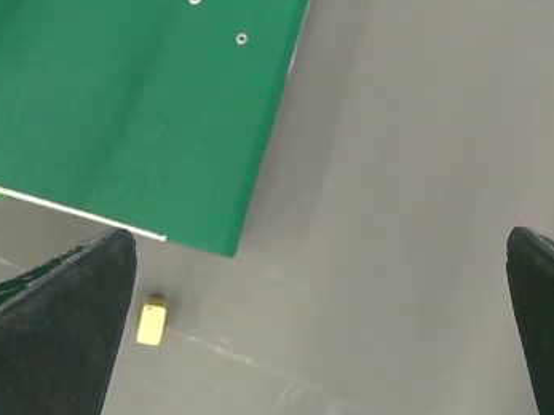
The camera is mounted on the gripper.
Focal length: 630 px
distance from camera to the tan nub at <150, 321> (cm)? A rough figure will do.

38 cm

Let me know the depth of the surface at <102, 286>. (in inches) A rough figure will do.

5 in

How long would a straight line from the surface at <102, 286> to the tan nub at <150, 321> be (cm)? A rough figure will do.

25 cm

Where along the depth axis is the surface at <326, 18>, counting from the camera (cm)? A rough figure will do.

42 cm

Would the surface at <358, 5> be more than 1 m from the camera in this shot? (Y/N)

N

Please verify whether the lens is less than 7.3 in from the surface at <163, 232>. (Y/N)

N

